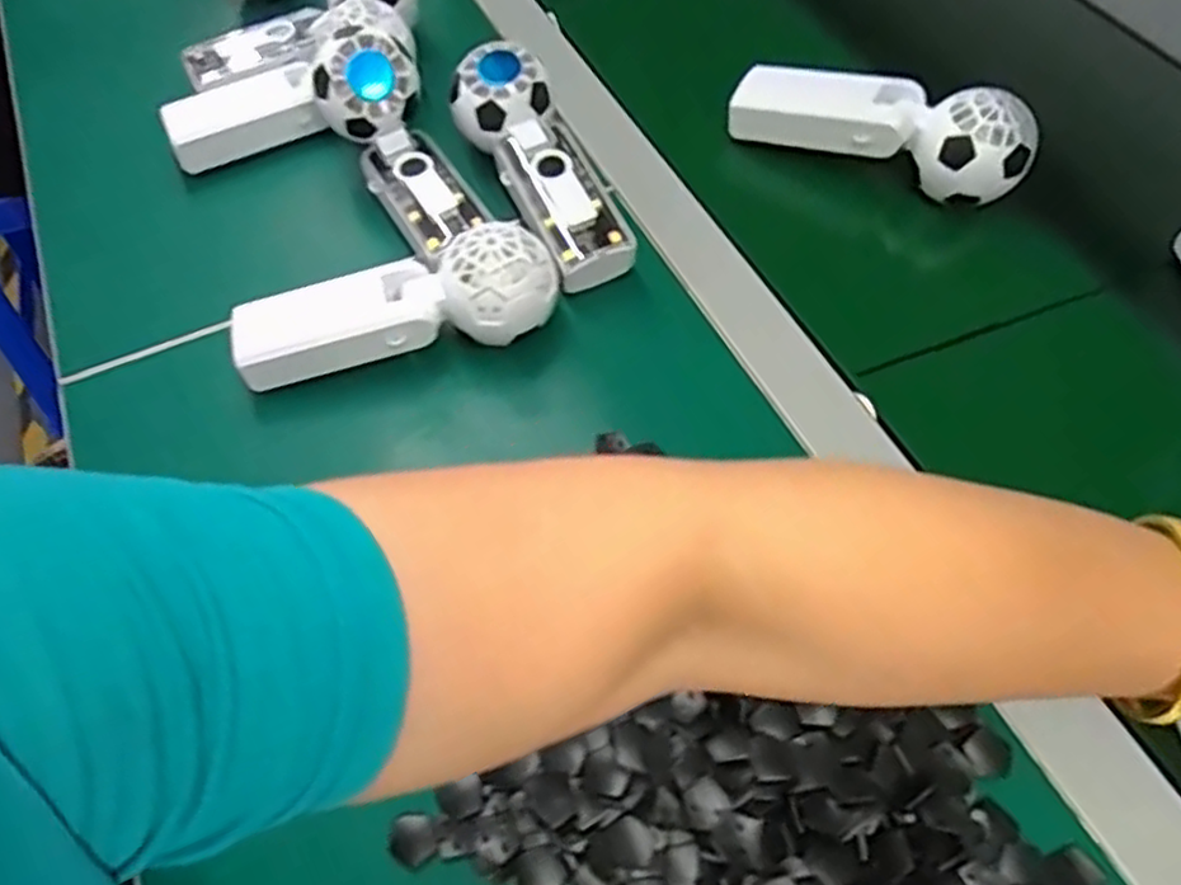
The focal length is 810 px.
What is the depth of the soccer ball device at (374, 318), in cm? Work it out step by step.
Edges: (237, 373), (556, 267)
Physical size ≈ 17.8 cm
Size in the image = sqrt((556 - 237)^2 + (373 - 267)^2) = 336 px
Depth = focal length * physical size / size in the image = 810 * 17.8 / 336 = 42.9 cm
